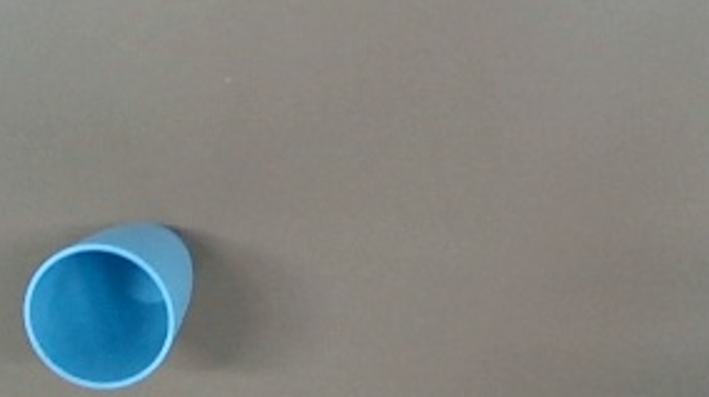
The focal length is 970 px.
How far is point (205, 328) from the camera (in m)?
0.614
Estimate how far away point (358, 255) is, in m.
0.604
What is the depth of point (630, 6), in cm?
57.3
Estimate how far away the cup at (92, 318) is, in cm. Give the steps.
Real size ~ 9.5 cm
Endpoints: (33, 348), (190, 270)
Apparent size = sqrt((190 - 33)**2 + (348 - 270)**2) = 175 px
Distance from the camera = focal length * real size / apparent size = 970 * 9.5 / 175 = 52.7 cm
